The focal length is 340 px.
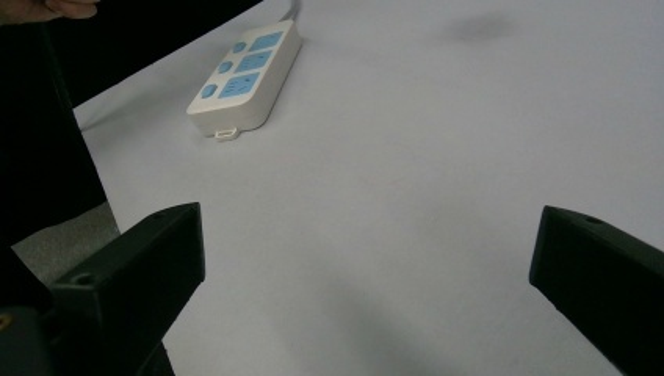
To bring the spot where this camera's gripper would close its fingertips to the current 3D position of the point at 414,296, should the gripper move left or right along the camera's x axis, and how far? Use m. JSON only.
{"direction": "right", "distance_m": 0.030}

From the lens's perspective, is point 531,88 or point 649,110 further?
point 531,88

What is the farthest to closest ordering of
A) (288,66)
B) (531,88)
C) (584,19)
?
(288,66), (584,19), (531,88)

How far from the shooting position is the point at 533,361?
129 millimetres

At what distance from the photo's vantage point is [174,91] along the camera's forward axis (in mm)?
430

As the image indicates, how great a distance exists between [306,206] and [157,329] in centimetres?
15.2

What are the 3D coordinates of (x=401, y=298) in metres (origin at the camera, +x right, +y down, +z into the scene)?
(0.033, 0.053, 0.161)

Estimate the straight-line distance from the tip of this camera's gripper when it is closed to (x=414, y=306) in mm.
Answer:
72

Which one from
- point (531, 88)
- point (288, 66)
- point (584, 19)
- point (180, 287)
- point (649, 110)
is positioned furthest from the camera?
point (288, 66)

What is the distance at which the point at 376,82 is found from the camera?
294 millimetres

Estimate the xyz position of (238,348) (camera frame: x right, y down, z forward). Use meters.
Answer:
(-0.047, 0.081, 0.171)

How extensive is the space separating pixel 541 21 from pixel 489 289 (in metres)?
0.24

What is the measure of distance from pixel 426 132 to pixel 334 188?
0.243 ft

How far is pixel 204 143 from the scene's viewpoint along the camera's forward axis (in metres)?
0.32

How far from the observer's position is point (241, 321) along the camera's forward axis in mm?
180

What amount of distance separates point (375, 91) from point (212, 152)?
0.498 feet

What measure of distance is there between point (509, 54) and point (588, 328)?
245mm

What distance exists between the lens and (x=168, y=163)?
0.32 metres

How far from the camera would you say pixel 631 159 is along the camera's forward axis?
170 mm

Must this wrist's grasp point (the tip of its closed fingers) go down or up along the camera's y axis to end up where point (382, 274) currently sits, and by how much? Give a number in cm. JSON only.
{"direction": "down", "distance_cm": 3.8}

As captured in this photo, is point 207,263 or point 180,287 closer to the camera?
point 180,287

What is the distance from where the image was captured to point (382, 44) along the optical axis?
1.102 ft

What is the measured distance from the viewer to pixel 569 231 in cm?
7.5

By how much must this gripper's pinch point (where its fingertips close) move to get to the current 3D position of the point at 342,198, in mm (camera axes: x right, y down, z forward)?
(-2, 0, 104)

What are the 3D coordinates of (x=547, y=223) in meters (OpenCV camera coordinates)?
(0.052, 0.009, 0.081)

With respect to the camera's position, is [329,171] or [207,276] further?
[329,171]

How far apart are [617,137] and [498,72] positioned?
0.09m
